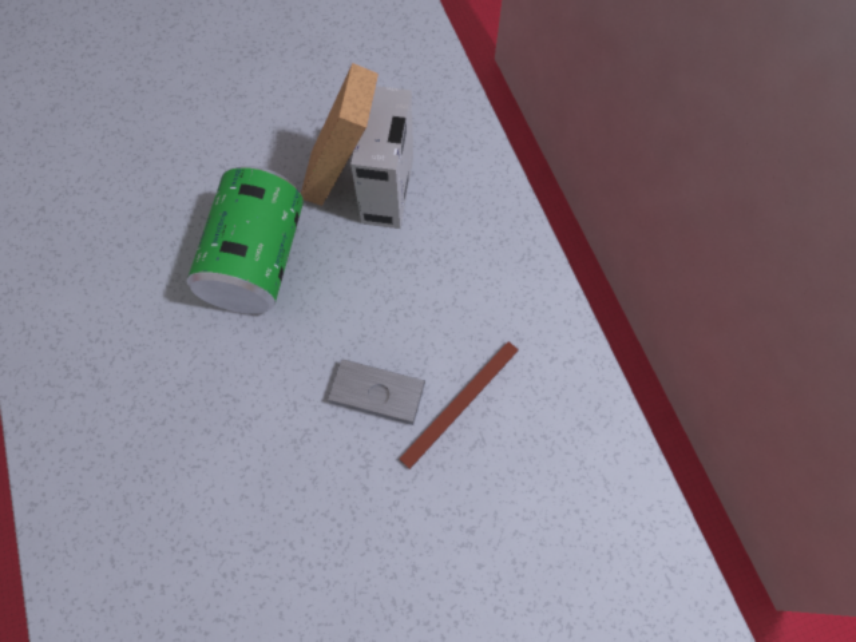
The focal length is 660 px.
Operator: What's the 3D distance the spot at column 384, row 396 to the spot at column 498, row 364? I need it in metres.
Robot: 0.10
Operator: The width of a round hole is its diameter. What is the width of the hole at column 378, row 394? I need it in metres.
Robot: 0.02
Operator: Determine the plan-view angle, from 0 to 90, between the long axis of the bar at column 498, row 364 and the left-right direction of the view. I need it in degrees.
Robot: 47
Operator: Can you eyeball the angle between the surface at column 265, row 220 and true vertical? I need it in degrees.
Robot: 54
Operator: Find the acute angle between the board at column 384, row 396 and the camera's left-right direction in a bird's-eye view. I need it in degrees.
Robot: 15
